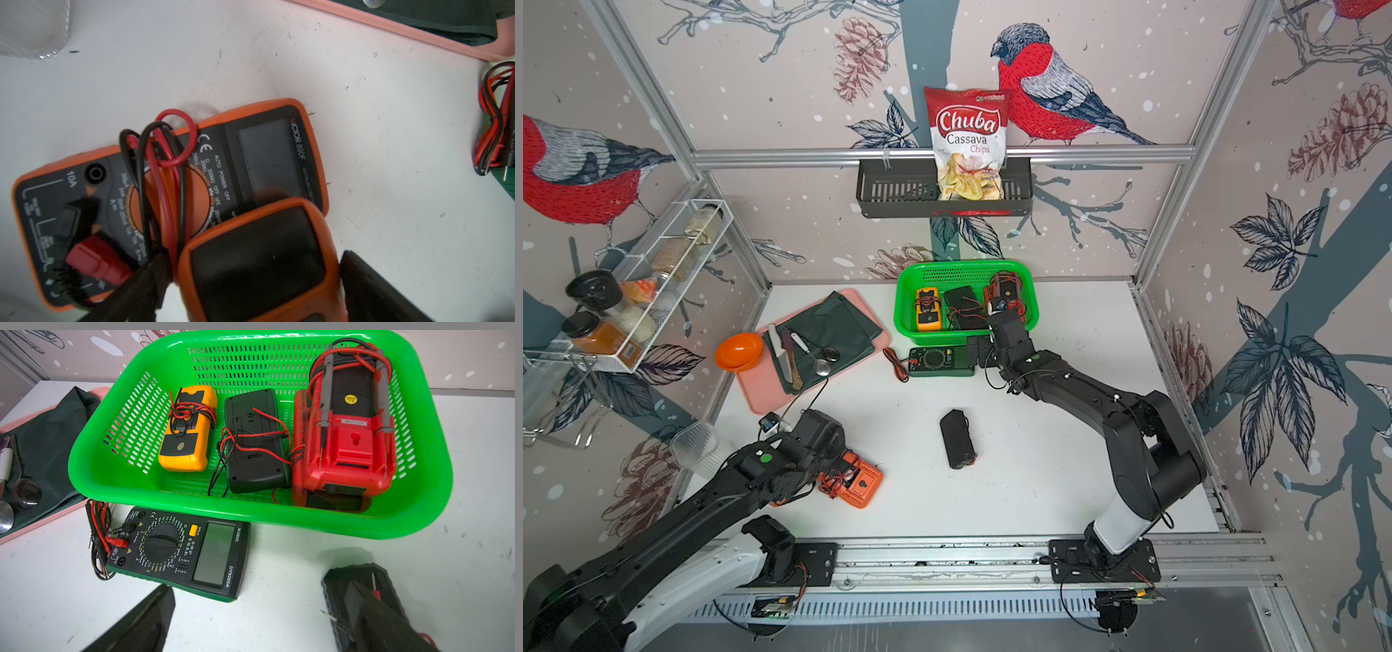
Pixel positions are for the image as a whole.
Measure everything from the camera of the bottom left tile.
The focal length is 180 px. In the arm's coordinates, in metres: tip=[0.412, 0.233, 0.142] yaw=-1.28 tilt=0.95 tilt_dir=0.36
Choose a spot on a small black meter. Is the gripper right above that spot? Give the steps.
Small black meter: pixel (333, 581)
Spot straight below the gripper: (268, 592)
Gap right in the picture ≈ 0.066 m
Gap up in the picture ≈ 0.009 m
Picture right, in the arm's axes = (cos(yaw), sin(yaw)) = (cos(-1.28), sin(-1.28)) = (0.287, -0.958)
Picture up, in the arm's axes = (-sin(yaw), cos(yaw)) = (0.958, 0.287)
Move = gap right · picture right + gap up · picture up = 0.066 · (0.287, -0.958) + 0.009 · (0.958, 0.287) = (0.028, -0.061) m
Goal = tip + move = (0.412, 0.233) + (0.028, -0.061) = (0.440, 0.172) m
Length of the move = √(0.028² + (-0.061)²) = 0.067 m
Lined up (within 0.02 m)? 0.067 ≥ 0.02, so no
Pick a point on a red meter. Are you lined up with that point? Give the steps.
Red meter: pixel (345, 441)
Spot straight below the gripper: (268, 592)
Gap right in the picture ≈ 0.078 m
Gap up in the picture ≈ 0.117 m
Picture right, in the arm's axes = (cos(yaw), sin(yaw)) = (cos(-1.28), sin(-1.28)) = (0.287, -0.958)
Picture up, in the arm's axes = (-sin(yaw), cos(yaw)) = (0.958, 0.287)
Move = gap right · picture right + gap up · picture up = 0.078 · (0.287, -0.958) + 0.117 · (0.958, 0.287) = (0.134, -0.041) m
Goal = tip + move = (0.412, 0.233) + (0.134, -0.041) = (0.546, 0.192) m
Length of the move = √(0.134² + (-0.041)²) = 0.140 m
Lined up (within 0.02 m)? 0.140 ≥ 0.02, so no
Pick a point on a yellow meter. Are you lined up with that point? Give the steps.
Yellow meter: pixel (186, 428)
Spot straight below the gripper: (268, 592)
Gap right in the picture ≈ -0.117 m
Gap up in the picture ≈ 0.201 m
Picture right, in the arm's axes = (cos(yaw), sin(yaw)) = (cos(-1.28), sin(-1.28)) = (0.287, -0.958)
Picture up, in the arm's axes = (-sin(yaw), cos(yaw)) = (0.958, 0.287)
Move = gap right · picture right + gap up · picture up = -0.117 · (0.287, -0.958) + 0.201 · (0.958, 0.287) = (0.159, 0.170) m
Goal = tip + move = (0.412, 0.233) + (0.159, 0.170) = (0.571, 0.403) m
Length of the move = √(0.159² + 0.170²) = 0.233 m
Lined up (within 0.02 m)? 0.233 ≥ 0.02, so no
